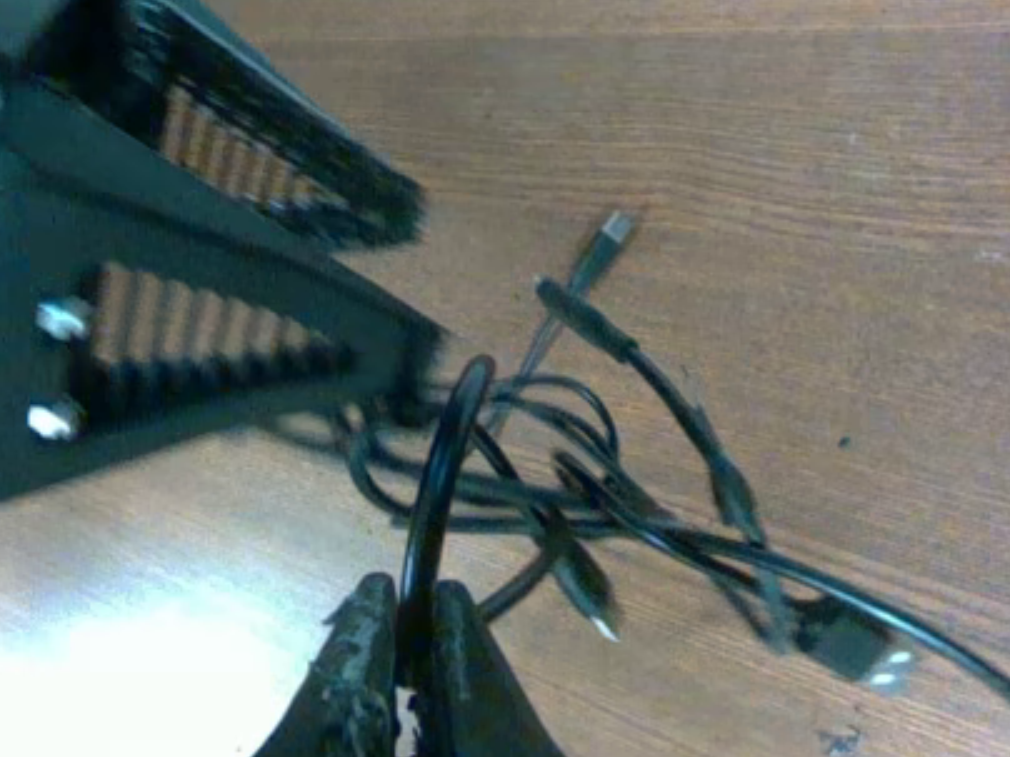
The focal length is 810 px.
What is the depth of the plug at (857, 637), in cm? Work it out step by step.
Actual span ≈ 2.7 cm
Opposite edges: (840, 673), (869, 615)
Apparent span = √((869 − 840)² + (673 − 615)²) = 65 px
Distance from the camera = focal length × actual span / apparent span = 810 × 2.7 / 65 = 33.6 cm
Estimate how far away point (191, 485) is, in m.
0.534
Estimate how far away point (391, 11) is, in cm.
53.5
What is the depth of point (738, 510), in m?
0.365
